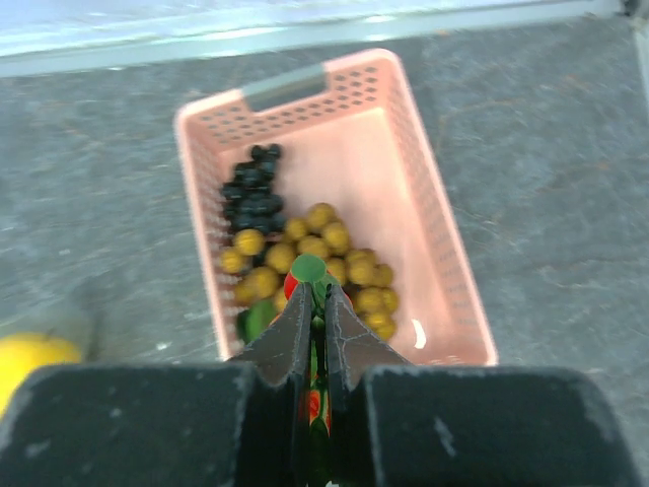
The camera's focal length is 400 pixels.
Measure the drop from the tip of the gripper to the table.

25.5 centimeters.

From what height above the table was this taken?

40.4 centimeters.

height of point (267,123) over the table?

3.3 centimeters.

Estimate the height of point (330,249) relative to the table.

7.5 centimeters.

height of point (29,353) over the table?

7.8 centimeters.

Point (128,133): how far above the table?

0.0 centimeters.

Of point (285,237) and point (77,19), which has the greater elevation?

Point (285,237).

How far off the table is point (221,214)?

3.6 centimeters.

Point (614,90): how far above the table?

0.0 centimeters.

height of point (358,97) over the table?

3.3 centimeters.

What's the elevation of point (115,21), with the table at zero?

1.7 centimeters.

